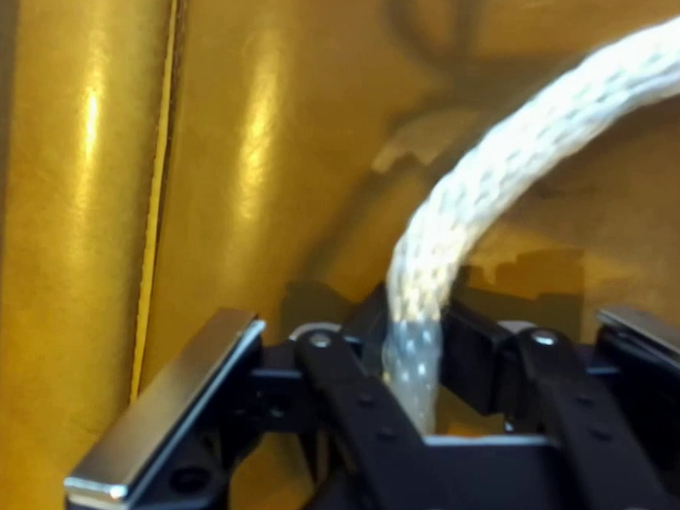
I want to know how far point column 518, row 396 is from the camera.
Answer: 10.0 centimeters
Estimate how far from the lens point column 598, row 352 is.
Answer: 12.4 centimeters
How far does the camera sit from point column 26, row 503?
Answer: 19.7 centimeters
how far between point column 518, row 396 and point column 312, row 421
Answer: 4.3 centimeters
